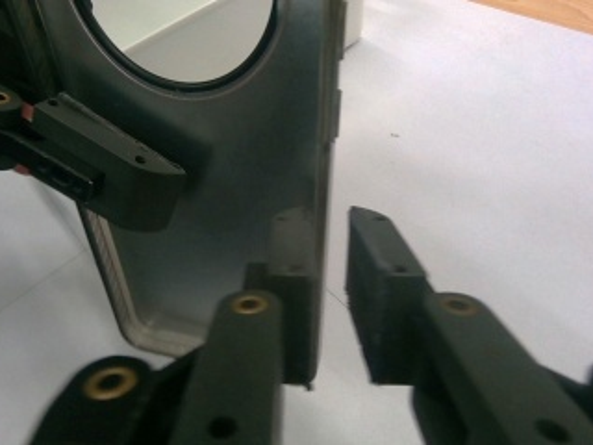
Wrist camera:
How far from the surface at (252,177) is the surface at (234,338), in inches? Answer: 3.0 in
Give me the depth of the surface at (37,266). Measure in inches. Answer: 10.4 in
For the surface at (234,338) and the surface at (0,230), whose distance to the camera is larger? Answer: the surface at (0,230)
